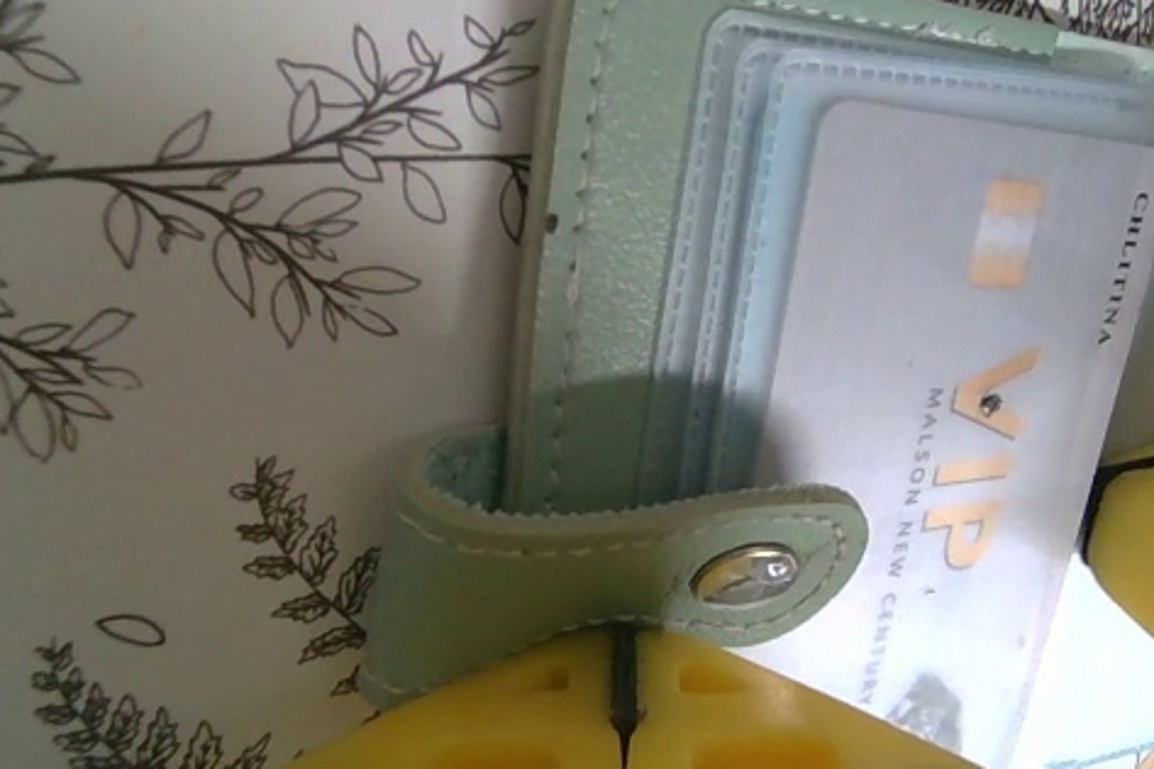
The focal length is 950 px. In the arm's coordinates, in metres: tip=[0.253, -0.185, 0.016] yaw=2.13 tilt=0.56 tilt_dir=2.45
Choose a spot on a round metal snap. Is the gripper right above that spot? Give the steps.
Round metal snap: pixel (750, 574)
Going straight down, the gripper lands at: (597, 654)
Gap right in the image ≈ 0.007 m
Gap up in the image ≈ 0.015 m
Image right, in the arm's axes = (cos(yaw), sin(yaw)) = (cos(2.13), sin(2.13)) = (-0.531, 0.848)
Image up, in the arm's axes = (-sin(yaw), cos(yaw)) = (-0.848, -0.531)
Move = gap right · image right + gap up · image up = 0.007 · (-0.531, 0.848) + 0.015 · (-0.848, -0.531) = (-0.016, -0.002) m
New position = tip + move = (0.253, -0.185) + (-0.016, -0.002) = (0.237, -0.187) m
Length of the move = √((-0.016)² + (-0.002)²) = 0.016 m
Lined up (within 0.02 m)? 0.016 < 0.02, so yes
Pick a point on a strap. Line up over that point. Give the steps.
Strap: pixel (479, 584)
Going straight down, the gripper lands at: (597, 654)
Gap right in the image ≈ -0.017 m
Gap up in the image ≈ 0.020 m
Image right, in the arm's axes = (cos(yaw), sin(yaw)) = (cos(2.13), sin(2.13)) = (-0.531, 0.848)
Image up, in the arm's axes = (-sin(yaw), cos(yaw)) = (-0.848, -0.531)
Move = gap right · image right + gap up · image up = -0.017 · (-0.531, 0.848) + 0.020 · (-0.848, -0.531) = (-0.008, -0.025) m
New position = tip + move = (0.253, -0.185) + (-0.008, -0.025) = (0.245, -0.210) m
Length of the move = √((-0.008)² + (-0.025)²) = 0.026 m
Lined up before the move (within 0.02 m)? 0.026 ≥ 0.02, so no
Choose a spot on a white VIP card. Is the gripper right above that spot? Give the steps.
White VIP card: pixel (972, 250)
Going straight down, the gripper lands at: (597, 654)
Gap right in the image ≈ 0.038 m
Gap up in the image ≈ 0.040 m
Image right, in the arm's axes = (cos(yaw), sin(yaw)) = (cos(2.13), sin(2.13)) = (-0.531, 0.848)
Image up, in the arm's axes = (-sin(yaw), cos(yaw)) = (-0.848, -0.531)
Move = gap right · image right + gap up · image up = 0.038 · (-0.531, 0.848) + 0.040 · (-0.848, -0.531) = (-0.054, 0.011) m
New position = tip + move = (0.253, -0.185) + (-0.054, 0.011) = (0.199, -0.174) m
Length of the move = √((-0.054)² + 0.011²) = 0.055 m
Lined up (within 0.02 m)? 0.055 ≥ 0.02, so no
